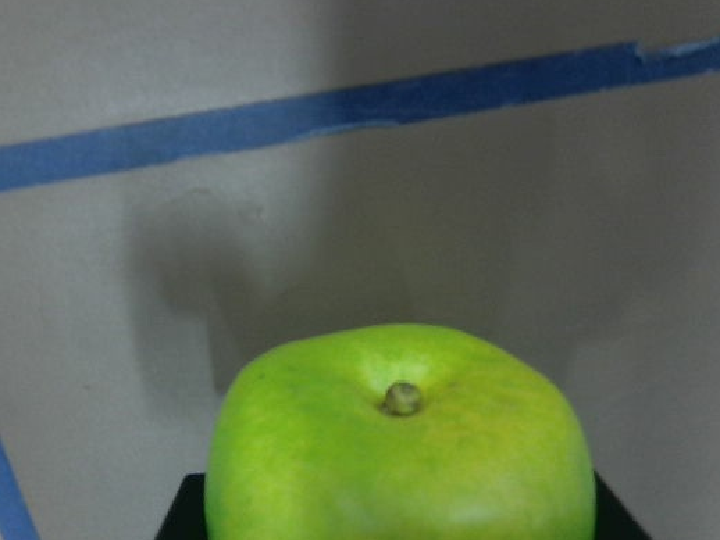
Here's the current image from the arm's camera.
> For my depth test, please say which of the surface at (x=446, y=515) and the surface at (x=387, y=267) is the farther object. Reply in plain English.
The surface at (x=387, y=267), by depth.
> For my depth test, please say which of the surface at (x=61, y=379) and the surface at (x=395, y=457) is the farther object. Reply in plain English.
The surface at (x=61, y=379), by depth.
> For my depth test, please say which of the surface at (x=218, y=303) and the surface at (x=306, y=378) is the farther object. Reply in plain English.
The surface at (x=218, y=303), by depth.
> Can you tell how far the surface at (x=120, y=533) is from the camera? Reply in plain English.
18.3 cm from the camera.
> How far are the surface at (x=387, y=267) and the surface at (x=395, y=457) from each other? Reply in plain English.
I'd say 6.0 cm.
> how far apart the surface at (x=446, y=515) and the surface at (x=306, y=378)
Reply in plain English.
Best guess: 4.5 cm.
